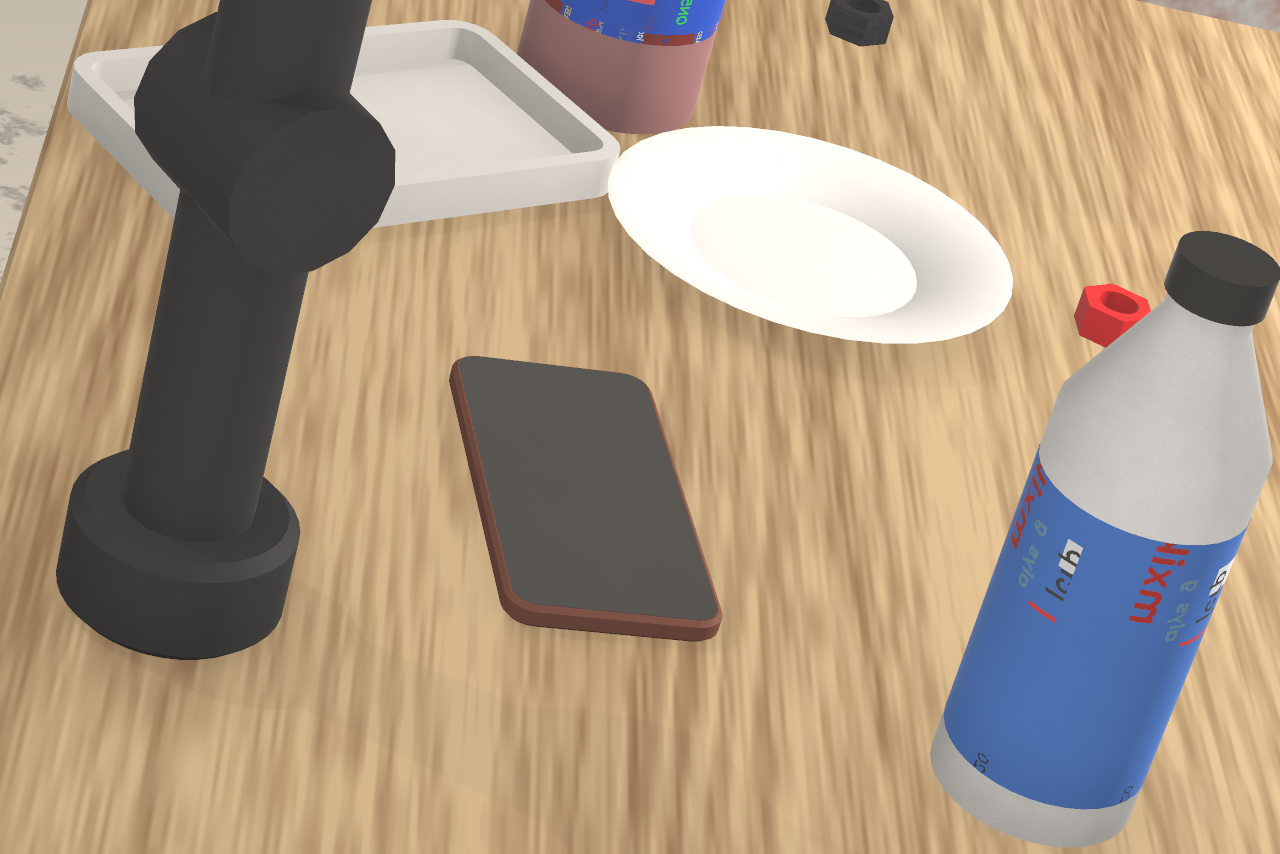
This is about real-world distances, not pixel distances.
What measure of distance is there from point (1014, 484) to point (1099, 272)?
0.607 ft

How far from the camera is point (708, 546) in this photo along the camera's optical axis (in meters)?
1.114

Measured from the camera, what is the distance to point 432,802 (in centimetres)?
96.6

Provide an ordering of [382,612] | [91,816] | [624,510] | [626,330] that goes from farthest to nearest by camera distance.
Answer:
[626,330], [624,510], [382,612], [91,816]

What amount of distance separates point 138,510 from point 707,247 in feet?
1.167

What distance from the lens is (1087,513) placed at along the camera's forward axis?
0.966 meters

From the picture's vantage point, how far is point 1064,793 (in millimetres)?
1010

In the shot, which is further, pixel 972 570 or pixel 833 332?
pixel 833 332

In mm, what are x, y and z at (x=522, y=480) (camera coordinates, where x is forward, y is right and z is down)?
(1105, -38, 17)

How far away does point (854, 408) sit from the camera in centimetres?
121.5

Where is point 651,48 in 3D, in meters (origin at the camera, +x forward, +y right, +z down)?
(1.337, 0.005, -0.149)

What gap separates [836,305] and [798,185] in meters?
0.087

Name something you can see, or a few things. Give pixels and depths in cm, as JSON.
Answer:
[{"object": "bottle", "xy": [1115, 560], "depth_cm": 96.8}]

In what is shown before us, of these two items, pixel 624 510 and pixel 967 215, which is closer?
pixel 624 510

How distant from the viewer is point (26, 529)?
1.030m

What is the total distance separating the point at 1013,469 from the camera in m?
1.205

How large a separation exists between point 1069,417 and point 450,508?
0.225 m

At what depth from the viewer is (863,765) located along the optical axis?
103.2 cm
